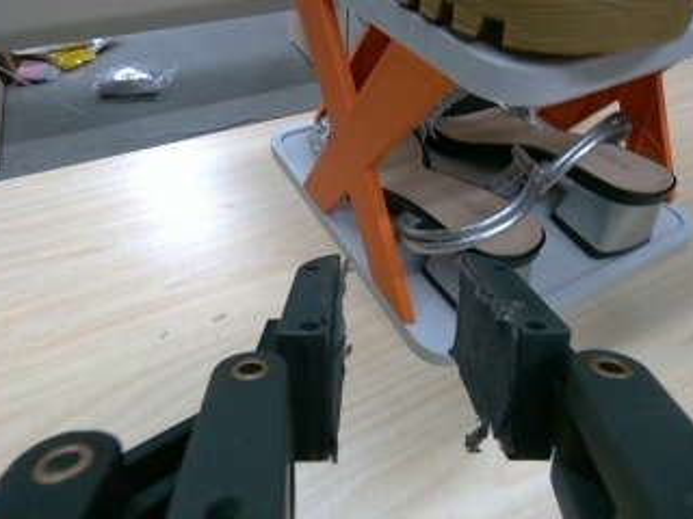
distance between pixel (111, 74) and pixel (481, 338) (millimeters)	2159
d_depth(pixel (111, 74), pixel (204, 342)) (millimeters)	1599
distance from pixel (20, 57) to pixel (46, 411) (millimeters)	2416
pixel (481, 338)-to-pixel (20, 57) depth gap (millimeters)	1975
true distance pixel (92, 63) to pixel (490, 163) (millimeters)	2224
